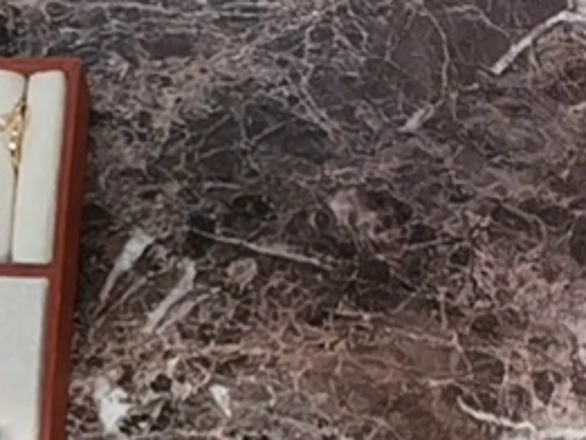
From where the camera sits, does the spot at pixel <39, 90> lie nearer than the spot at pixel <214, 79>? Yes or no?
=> Yes
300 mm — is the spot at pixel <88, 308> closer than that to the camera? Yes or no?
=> Yes
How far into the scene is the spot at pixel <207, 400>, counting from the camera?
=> 209 mm
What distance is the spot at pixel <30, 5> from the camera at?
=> 232 mm
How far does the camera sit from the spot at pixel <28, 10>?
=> 232 mm
